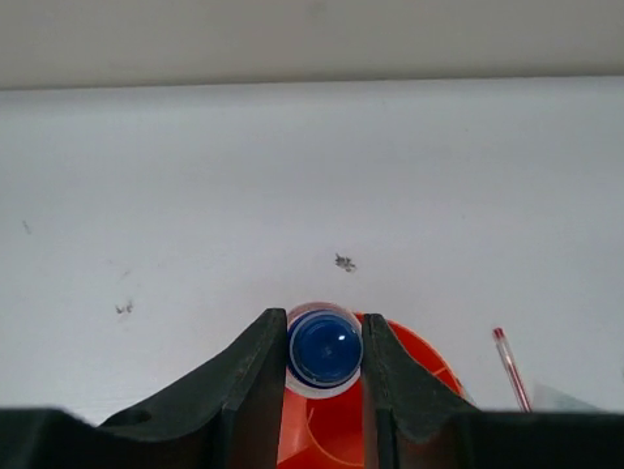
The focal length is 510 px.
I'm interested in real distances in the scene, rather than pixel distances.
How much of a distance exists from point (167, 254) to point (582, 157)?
475 millimetres

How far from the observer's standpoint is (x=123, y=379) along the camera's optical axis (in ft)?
1.330

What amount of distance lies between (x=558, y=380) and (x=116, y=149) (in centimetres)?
48.4

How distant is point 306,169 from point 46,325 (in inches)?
11.17

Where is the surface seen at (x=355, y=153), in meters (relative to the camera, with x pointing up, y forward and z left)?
(0.088, 0.565, -0.049)

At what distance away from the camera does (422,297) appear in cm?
46.3

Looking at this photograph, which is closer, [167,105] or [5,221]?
[5,221]

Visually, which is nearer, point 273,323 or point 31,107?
point 273,323

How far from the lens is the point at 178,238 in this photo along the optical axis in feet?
1.596

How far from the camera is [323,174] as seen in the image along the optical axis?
54.4cm

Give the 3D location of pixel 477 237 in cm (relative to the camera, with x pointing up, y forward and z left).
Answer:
(-0.3, 50.7, -16.7)

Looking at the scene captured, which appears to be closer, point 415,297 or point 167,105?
point 415,297

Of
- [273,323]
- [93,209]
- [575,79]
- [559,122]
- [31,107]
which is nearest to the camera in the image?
[273,323]

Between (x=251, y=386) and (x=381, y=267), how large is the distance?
1.299 ft

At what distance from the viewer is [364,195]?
530 mm

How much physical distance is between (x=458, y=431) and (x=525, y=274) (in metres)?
0.488

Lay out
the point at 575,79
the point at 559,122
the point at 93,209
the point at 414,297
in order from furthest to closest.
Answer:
the point at 575,79 → the point at 559,122 → the point at 93,209 → the point at 414,297

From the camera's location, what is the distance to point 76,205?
50.3 centimetres

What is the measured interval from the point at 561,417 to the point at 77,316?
459 mm

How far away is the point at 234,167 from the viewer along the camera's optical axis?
0.542m

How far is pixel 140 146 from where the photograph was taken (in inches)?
21.71

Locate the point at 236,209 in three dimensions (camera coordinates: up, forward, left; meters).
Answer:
(0.024, 0.510, 0.073)

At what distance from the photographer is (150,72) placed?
0.599 m
